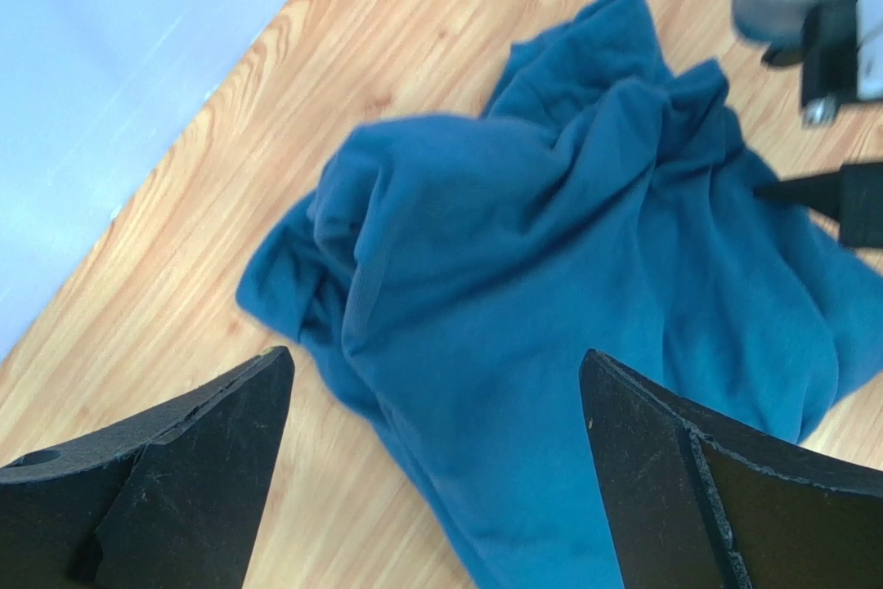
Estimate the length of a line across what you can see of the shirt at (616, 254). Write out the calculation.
True span ≈ 21.9 cm
Endpoints: (385, 445), (747, 147)
Apparent span = sqrt((747 - 385)^2 + (445 - 147)^2) = 469 px
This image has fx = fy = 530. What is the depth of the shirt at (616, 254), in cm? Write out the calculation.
Depth = focal length * true span / apparent span = 530 * 21.9 / 469 = 24.7 cm
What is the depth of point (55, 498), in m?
0.058
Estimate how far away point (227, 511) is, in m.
0.105
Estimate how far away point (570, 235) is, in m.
0.233
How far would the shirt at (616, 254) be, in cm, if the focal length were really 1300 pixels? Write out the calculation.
Depth = focal length * true span / apparent span = 1300 * 21.9 / 469 = 60.7 cm
